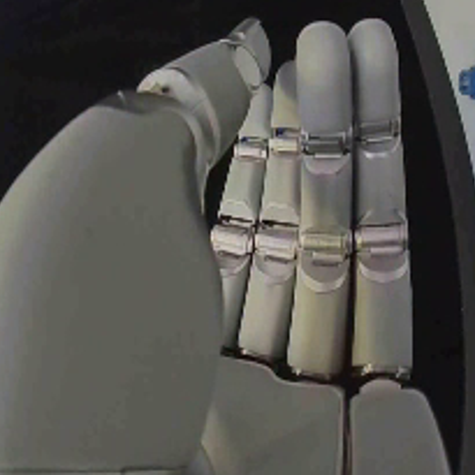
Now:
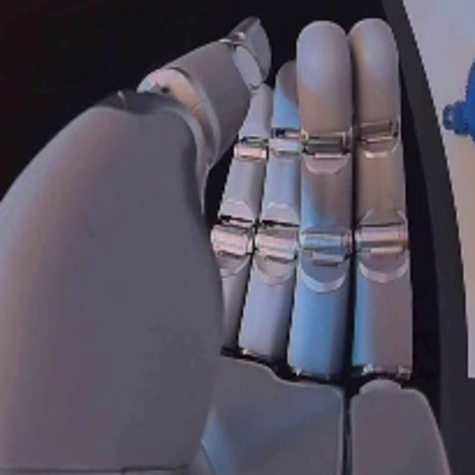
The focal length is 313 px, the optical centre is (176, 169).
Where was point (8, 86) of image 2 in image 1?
[17, 84]
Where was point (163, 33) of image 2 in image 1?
[172, 21]
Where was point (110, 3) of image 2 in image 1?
out of view
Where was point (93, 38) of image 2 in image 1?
[102, 30]
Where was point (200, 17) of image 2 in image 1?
[208, 3]
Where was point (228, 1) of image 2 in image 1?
out of view
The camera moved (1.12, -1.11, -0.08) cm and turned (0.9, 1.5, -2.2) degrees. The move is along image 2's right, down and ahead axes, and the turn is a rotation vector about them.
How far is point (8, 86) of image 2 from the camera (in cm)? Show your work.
Match in image 1: (17, 84)
Lens distortion: too large to triangulate
Depth ≈ 79.4 cm
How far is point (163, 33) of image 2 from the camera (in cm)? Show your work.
Match in image 1: (172, 21)
Lens distortion: too large to triangulate
Depth ≈ 66.2 cm
